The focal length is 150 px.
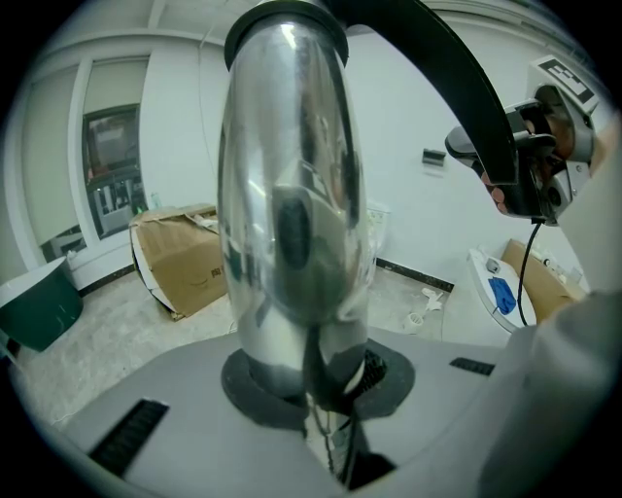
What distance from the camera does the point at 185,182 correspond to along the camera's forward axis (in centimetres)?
127.0

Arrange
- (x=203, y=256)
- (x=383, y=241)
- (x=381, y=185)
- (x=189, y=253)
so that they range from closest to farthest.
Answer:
(x=189, y=253) → (x=203, y=256) → (x=383, y=241) → (x=381, y=185)

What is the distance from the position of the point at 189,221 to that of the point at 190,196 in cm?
106.2

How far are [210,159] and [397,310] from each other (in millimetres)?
2426

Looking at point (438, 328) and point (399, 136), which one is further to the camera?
point (399, 136)

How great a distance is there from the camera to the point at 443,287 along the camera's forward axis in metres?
1.060

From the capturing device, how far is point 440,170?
2.681ft

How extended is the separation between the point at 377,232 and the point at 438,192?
1.990 feet

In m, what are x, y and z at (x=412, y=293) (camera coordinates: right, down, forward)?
(0.825, 0.387, 1.053)

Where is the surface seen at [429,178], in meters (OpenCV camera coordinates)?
(0.888, -0.523, 0.893)

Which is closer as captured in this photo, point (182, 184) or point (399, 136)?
point (399, 136)

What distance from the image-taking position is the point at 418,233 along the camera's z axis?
1.091 m

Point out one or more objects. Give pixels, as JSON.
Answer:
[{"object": "vacuum wand", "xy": [291, 194]}]

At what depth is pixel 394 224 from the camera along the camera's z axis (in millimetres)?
1190

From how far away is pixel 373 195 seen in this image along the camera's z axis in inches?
47.46

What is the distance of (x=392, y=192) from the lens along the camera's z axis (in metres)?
1.103

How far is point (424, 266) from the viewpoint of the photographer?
1.145 meters

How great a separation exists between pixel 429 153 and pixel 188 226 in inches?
65.59
